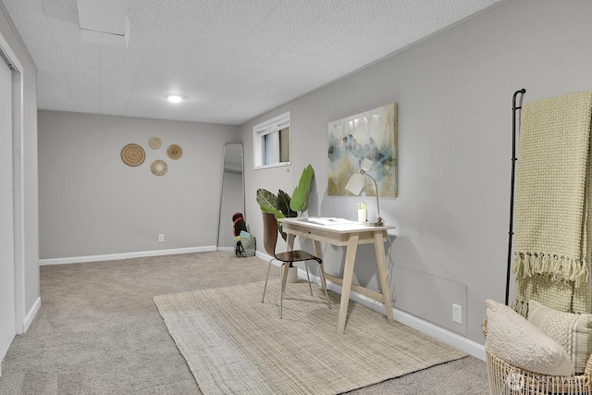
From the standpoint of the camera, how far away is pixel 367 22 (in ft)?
7.94

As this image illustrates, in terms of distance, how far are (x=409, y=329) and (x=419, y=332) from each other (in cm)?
8

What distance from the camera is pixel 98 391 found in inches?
77.2

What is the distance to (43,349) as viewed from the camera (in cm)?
246

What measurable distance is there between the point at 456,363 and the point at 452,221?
89 centimetres

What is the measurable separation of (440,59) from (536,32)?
0.65 m

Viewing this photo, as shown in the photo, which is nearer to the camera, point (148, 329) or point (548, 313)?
point (548, 313)

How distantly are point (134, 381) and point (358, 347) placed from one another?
4.54 feet

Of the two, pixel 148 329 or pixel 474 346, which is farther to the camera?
pixel 148 329

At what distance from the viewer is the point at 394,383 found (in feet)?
6.67

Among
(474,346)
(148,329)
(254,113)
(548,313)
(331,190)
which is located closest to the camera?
(548,313)

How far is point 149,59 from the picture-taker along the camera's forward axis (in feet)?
10.3

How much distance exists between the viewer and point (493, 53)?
7.32ft

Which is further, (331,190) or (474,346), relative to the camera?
(331,190)

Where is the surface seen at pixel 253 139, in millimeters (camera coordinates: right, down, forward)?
(-657, -909, 5773)

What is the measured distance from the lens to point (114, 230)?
5633 millimetres

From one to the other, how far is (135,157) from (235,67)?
311 centimetres

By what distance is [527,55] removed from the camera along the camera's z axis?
6.73ft

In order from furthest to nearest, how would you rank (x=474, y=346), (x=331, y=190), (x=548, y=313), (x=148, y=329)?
(x=331, y=190) > (x=148, y=329) > (x=474, y=346) > (x=548, y=313)

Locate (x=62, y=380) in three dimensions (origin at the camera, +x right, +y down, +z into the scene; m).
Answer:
(-1.30, 1.02, 2.07)

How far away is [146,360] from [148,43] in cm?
224

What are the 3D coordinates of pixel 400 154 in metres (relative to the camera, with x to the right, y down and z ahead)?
(0.83, -0.34, 2.94)

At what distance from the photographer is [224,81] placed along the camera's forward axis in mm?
3799
